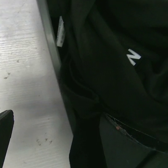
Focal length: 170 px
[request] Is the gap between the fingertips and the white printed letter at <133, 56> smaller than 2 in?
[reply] No.
